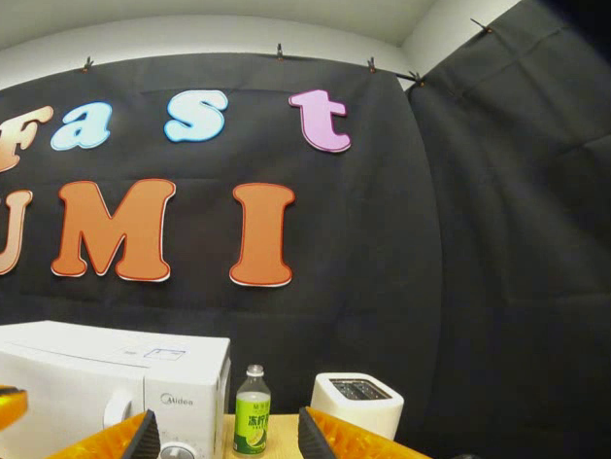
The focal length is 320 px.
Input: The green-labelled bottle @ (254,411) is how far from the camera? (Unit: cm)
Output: 42.4 centimetres.
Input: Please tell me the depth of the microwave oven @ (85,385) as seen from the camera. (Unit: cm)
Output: 23.2 centimetres.
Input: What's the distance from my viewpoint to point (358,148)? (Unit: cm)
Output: 93.9 centimetres.
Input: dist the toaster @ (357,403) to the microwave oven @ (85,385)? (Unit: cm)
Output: 37.7 centimetres.
